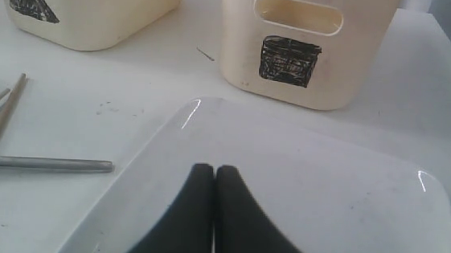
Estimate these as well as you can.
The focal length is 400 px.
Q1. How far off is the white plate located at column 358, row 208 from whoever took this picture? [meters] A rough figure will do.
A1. 0.32 metres.

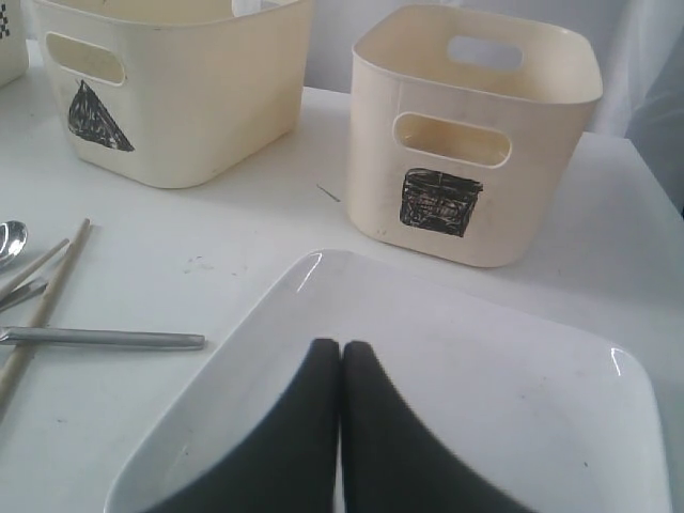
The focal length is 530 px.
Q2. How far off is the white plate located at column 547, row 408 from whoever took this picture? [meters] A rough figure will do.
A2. 0.32 metres.

